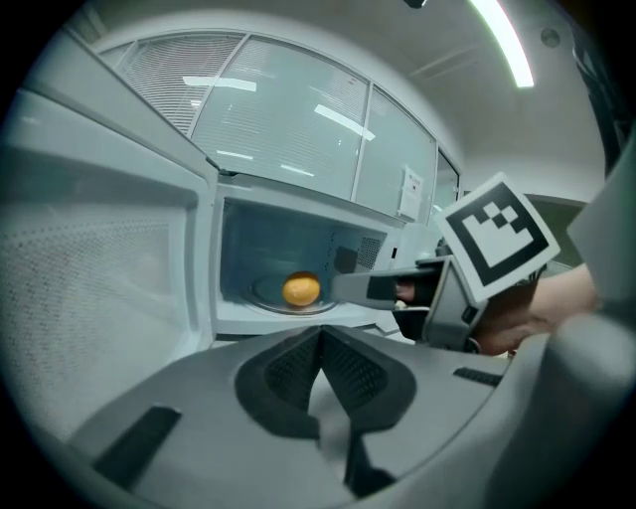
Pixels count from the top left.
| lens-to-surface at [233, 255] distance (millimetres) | 386 |
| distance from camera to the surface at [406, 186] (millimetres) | 1193 |
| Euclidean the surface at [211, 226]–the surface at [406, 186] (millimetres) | 1514 |
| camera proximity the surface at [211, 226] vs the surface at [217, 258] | surface at [211, 226] |
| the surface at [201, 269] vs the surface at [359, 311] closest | surface at [201, 269] |
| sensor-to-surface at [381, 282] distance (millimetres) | 108 |
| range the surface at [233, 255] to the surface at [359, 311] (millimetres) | 358 |
